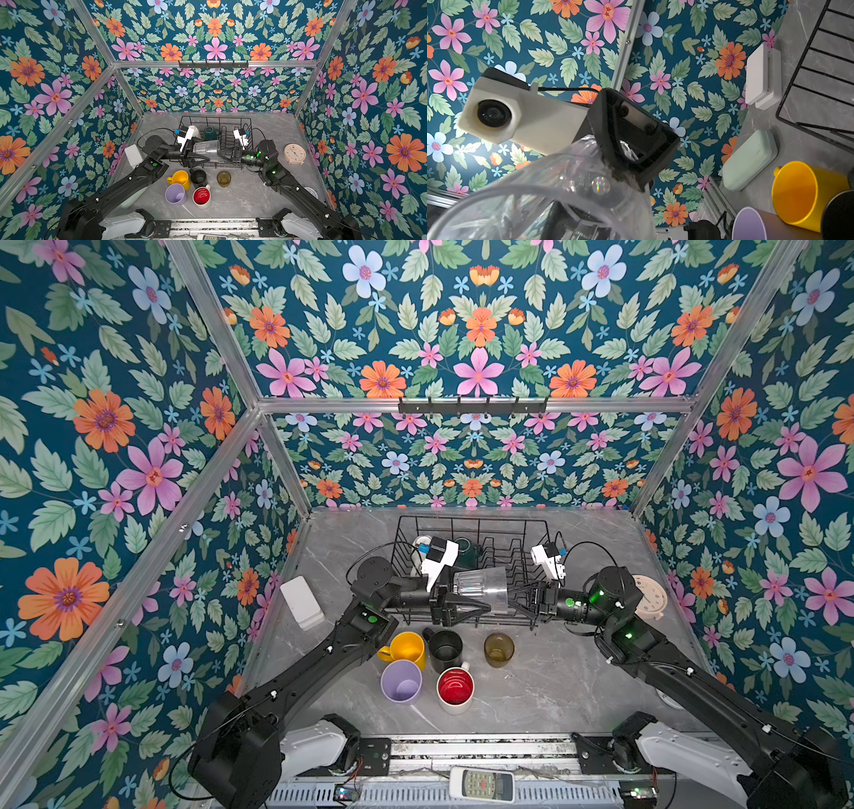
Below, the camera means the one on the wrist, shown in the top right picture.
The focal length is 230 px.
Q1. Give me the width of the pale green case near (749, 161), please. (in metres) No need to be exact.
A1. 0.08 m.

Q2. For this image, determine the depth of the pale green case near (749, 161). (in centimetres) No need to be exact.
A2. 54 cm.

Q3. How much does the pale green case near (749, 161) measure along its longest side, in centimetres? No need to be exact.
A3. 17 cm.

